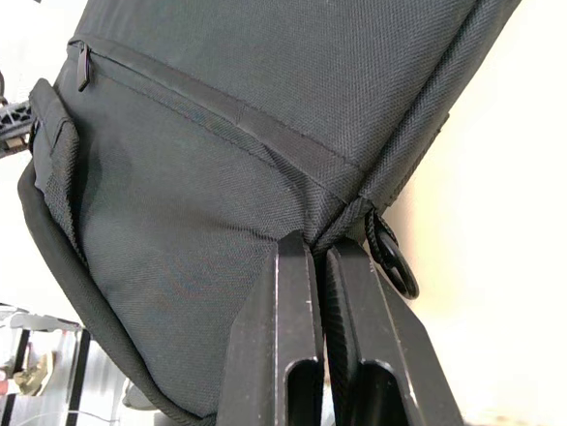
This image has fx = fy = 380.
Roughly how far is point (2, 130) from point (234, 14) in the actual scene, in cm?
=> 28.8
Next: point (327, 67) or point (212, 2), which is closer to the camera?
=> point (327, 67)
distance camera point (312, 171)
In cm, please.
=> 9.6
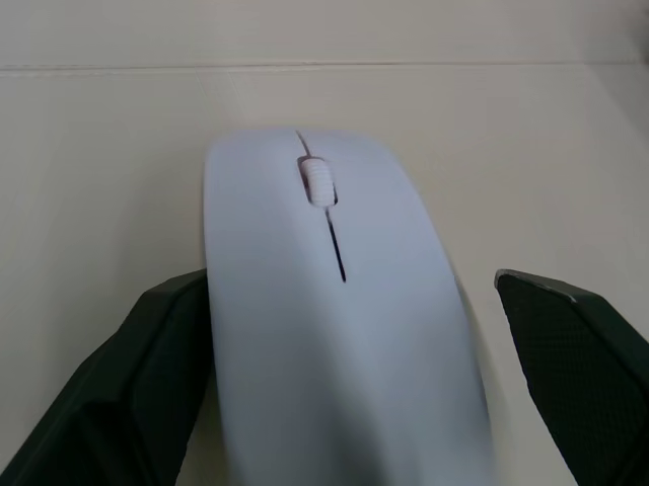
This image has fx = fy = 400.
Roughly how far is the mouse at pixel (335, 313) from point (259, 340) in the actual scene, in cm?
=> 1.5
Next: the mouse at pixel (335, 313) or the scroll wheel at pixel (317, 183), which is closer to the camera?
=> mouse
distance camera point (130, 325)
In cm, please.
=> 6.6
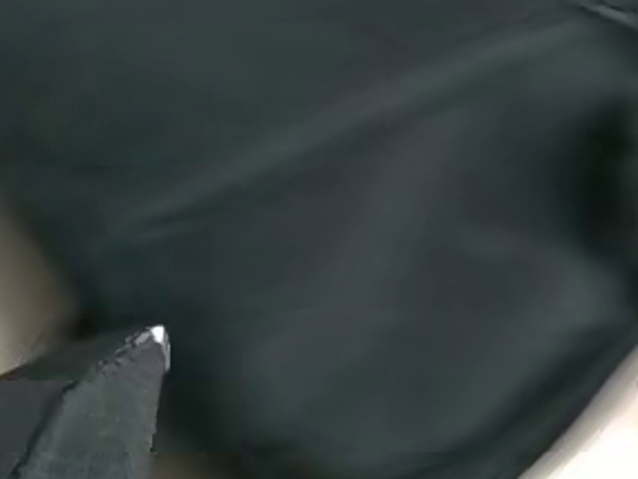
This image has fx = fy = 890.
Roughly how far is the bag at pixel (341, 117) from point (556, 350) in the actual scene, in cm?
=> 8.4
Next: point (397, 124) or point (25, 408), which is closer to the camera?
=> point (25, 408)
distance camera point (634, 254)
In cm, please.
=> 26.6
